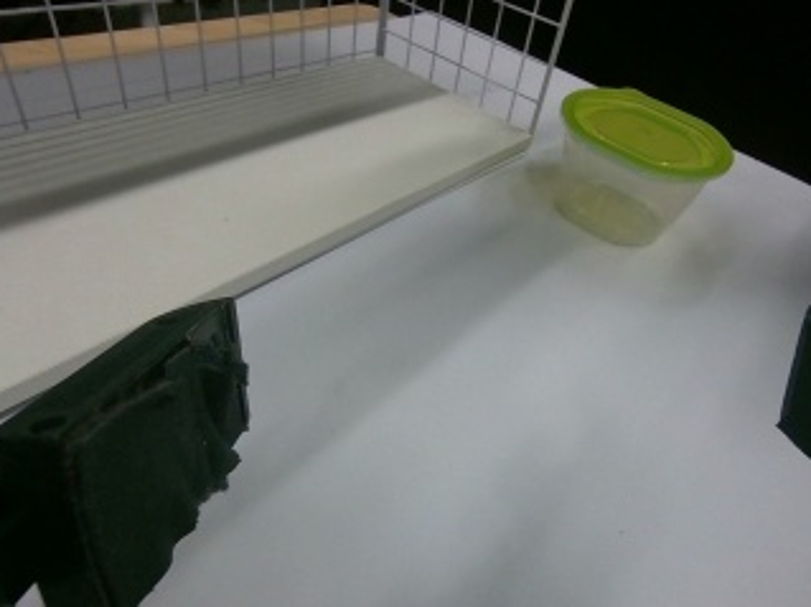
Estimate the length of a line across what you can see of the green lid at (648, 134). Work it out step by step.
Physical size ≈ 10.2 cm
Opposite edges: (567, 98), (728, 169)
Size in pixels = √((728 − 567)² + (169 − 98)²) = 176 px
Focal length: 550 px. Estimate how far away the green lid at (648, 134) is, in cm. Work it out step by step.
Depth = focal length × physical size ÷ size in pixels = 550 × 10.2 ÷ 176 = 31.9 cm
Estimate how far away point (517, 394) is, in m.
0.238
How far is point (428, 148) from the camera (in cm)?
35.1
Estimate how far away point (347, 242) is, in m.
0.288
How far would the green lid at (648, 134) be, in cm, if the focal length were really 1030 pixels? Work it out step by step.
Depth = focal length × physical size ÷ size in pixels = 1030 × 10.2 ÷ 176 = 59.7 cm
